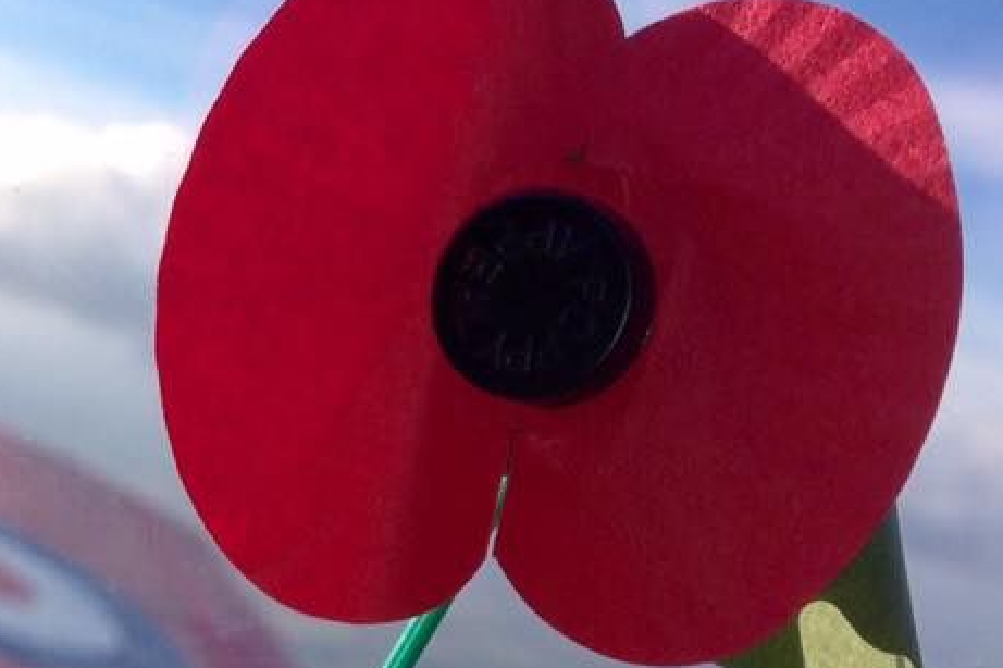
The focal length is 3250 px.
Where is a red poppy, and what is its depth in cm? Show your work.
Pixel: (551, 292)
Opposite edges: (159, 266), (956, 325)
Span in the image = sqrt((956 - 159)^2 + (325 - 266)^2) = 799 px
Physical span ≈ 5.3 cm
Distance from the camera = focal length * physical span / span in the image = 3250 * 5.3 / 799 = 21.6 cm
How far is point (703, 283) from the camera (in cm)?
21.2
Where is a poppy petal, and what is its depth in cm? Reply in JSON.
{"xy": [362, 253], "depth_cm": 21.9}
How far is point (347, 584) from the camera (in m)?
0.223
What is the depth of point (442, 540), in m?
0.222
